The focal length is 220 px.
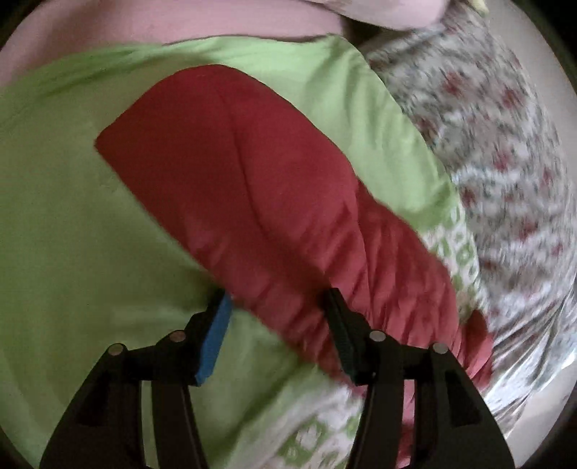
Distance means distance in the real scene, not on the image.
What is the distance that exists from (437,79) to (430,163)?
0.15 metres

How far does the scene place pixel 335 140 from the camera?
0.23 m

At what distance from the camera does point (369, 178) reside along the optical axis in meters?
0.24

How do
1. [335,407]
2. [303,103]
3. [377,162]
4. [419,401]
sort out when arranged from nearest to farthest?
[419,401]
[335,407]
[303,103]
[377,162]

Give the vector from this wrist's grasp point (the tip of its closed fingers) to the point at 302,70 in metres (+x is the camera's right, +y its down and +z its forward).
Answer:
(0.032, -0.249, 0.097)

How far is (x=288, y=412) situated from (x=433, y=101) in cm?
43.8

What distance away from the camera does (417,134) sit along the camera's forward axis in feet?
0.91

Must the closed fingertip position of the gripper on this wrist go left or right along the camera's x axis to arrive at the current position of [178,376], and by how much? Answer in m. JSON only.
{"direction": "left", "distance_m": 0.030}

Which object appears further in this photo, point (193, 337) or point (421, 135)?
point (421, 135)

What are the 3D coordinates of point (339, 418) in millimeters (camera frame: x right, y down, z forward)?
(47, 138, 122)

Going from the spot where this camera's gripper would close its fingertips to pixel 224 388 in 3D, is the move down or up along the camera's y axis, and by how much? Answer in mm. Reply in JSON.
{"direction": "down", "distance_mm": 46}

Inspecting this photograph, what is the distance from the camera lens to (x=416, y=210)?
28.3 cm

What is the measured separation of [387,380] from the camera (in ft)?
0.17

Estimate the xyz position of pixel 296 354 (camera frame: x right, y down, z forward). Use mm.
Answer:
(11, 73, 124)

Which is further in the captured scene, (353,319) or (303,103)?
(303,103)

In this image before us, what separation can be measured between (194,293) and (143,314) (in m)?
0.03

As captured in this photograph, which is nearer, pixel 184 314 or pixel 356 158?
pixel 184 314

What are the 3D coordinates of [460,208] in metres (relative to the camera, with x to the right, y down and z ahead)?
(0.310, -0.048, 0.280)

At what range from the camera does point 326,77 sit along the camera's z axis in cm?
25.1

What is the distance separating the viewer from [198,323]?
0.08 meters

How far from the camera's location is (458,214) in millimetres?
283

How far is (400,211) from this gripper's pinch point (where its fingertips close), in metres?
0.22

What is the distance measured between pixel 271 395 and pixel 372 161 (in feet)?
0.89

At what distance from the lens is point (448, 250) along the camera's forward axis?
299 millimetres

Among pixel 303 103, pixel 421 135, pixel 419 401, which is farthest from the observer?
pixel 421 135

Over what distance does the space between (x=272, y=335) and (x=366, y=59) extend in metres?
0.44

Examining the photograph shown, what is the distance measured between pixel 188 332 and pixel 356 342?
0.06 meters
